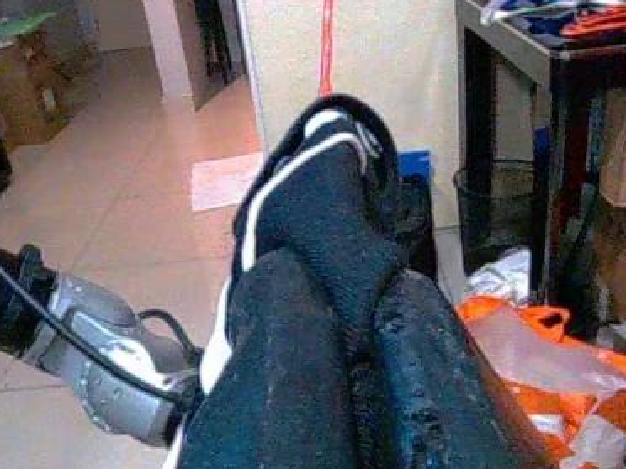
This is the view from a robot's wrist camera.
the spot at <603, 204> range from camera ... 1.182 m
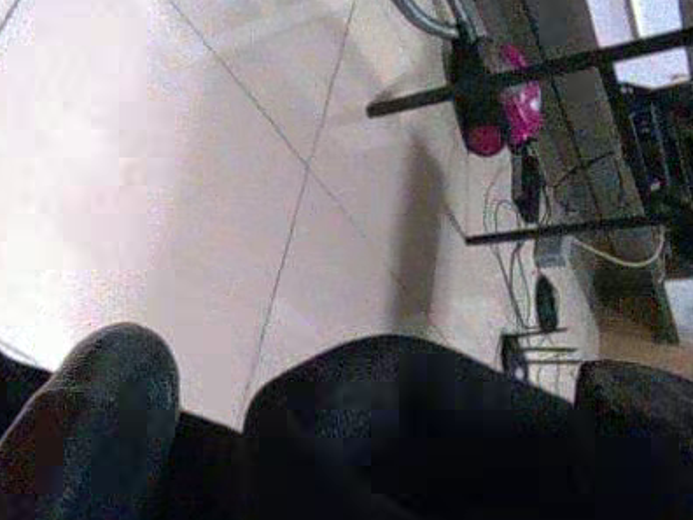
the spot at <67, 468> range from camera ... 0.064 m
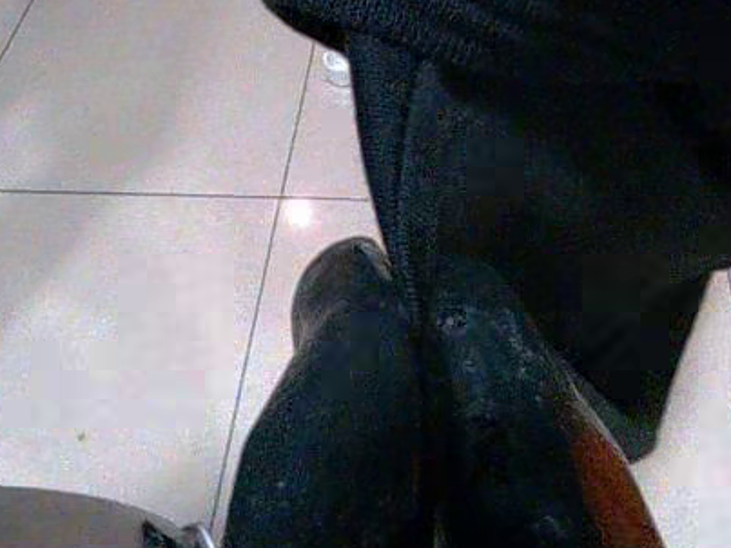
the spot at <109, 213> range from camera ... 0.957 m
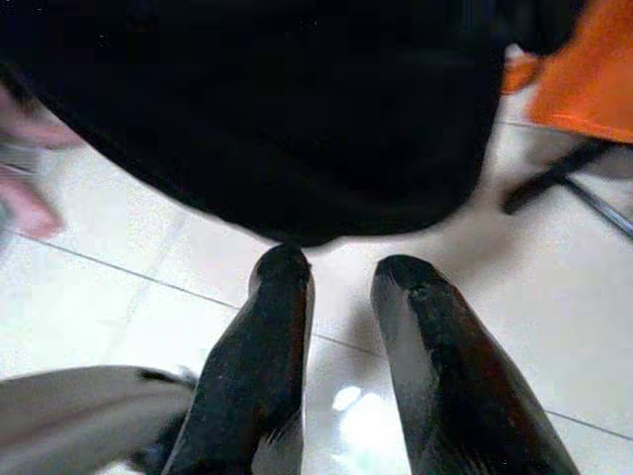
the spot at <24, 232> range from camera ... 1.038 m
